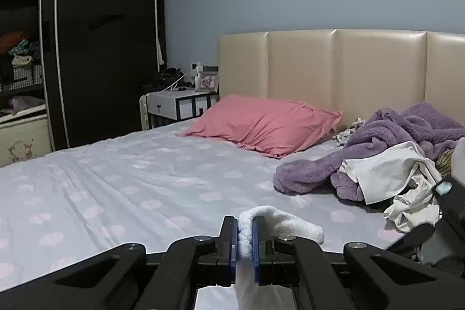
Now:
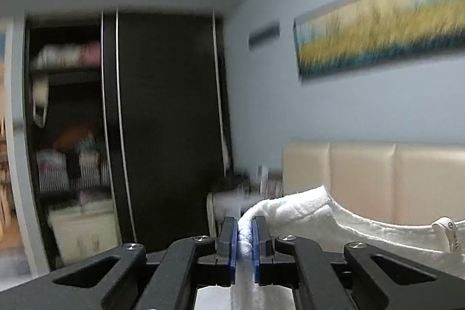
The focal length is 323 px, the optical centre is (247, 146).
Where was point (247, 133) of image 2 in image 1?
[183, 31]
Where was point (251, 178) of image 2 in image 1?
[185, 74]
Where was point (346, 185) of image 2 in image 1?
[285, 68]
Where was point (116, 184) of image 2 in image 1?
[49, 89]
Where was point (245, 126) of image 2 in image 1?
[181, 24]
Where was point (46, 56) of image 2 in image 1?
out of view
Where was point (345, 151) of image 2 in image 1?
[284, 36]
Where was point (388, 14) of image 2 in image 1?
out of view
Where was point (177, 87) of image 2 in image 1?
out of view
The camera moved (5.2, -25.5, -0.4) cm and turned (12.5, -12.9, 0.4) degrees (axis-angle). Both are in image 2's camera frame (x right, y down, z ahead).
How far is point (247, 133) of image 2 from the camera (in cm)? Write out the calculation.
Same point in image 1: (183, 31)
Lens distortion: too large to triangulate
Estimated depth ≈ 261.1 cm
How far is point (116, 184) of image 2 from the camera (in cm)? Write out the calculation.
Same point in image 1: (49, 89)
Lens distortion: too large to triangulate
Estimated depth ≈ 233.2 cm
